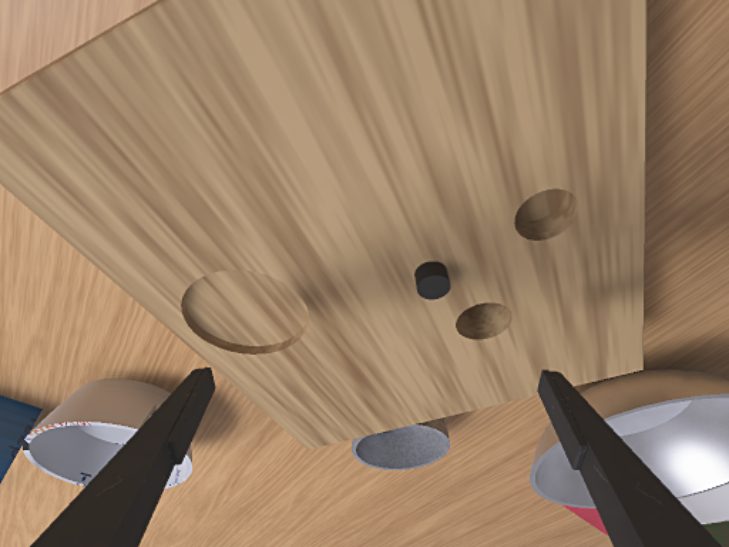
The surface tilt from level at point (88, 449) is 70 degrees.
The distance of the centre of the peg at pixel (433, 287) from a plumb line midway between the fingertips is 0.9 inches.
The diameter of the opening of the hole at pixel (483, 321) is 0.8 inches.
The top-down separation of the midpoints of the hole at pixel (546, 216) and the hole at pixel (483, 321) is 1.8 inches.
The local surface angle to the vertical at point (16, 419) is 0 degrees.
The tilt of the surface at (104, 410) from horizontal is 73 degrees.
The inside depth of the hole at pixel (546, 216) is 0.4 inches.
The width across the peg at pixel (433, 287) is 0.4 inches.
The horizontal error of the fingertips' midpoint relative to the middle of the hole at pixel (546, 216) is 2.3 inches.
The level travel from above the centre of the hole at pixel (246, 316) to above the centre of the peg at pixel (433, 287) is 2.5 inches.
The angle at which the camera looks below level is 47 degrees.
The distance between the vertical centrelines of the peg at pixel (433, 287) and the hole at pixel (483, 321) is 1.3 inches.
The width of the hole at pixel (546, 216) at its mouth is 0.7 inches.
